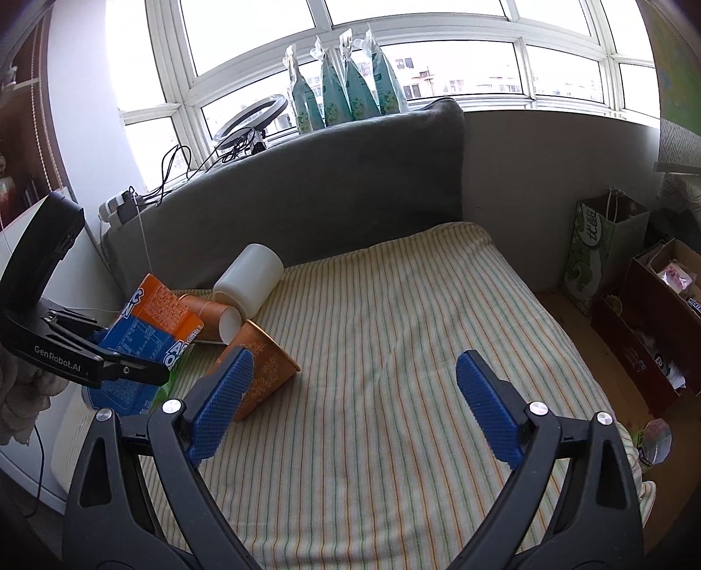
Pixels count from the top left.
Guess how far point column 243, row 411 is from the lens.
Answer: 20.8 cm.
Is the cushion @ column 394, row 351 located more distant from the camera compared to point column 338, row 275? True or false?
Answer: False.
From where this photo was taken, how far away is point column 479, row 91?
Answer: 93.1 cm.
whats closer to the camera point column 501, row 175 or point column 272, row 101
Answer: Point column 501, row 175.
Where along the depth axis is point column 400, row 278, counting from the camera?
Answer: 33.6 cm.
